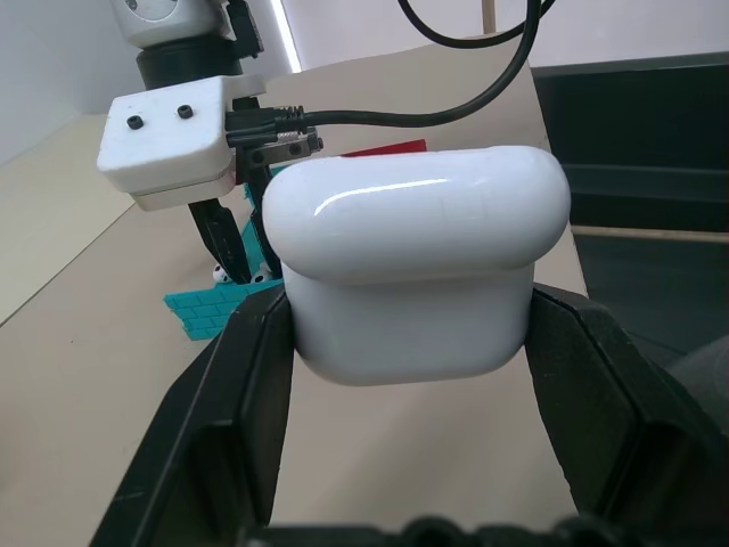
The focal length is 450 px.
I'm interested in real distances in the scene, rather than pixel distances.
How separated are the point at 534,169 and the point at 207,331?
212 mm

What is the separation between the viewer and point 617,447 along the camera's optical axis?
2.45 inches

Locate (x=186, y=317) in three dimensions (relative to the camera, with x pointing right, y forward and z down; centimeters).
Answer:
(-9.5, 23.9, 2.3)

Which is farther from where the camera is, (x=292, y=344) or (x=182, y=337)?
(x=182, y=337)

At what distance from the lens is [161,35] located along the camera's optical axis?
0.188m

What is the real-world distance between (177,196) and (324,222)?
4.51 inches

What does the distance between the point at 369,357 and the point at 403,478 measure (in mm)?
88

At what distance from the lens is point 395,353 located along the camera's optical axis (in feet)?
0.290

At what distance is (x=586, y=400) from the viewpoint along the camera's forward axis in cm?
7.0

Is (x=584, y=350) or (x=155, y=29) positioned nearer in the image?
(x=584, y=350)

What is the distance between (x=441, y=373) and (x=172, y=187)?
12.0 cm

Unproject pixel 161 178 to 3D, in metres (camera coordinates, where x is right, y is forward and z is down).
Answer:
(-0.070, 0.156, -0.033)

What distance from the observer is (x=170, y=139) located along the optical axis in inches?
6.15

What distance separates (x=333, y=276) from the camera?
7.4 cm

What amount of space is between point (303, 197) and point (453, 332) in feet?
0.128

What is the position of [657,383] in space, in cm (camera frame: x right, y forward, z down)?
(4.1, 6.2, 1.5)

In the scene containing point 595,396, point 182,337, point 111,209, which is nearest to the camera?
point 595,396

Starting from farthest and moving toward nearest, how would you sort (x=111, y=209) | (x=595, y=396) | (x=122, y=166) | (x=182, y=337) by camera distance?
1. (x=111, y=209)
2. (x=182, y=337)
3. (x=122, y=166)
4. (x=595, y=396)

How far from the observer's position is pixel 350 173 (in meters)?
0.072

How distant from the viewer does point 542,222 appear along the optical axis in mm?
69

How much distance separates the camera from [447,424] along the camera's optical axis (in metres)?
0.165

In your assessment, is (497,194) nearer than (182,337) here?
Yes

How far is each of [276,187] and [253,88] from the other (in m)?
0.160
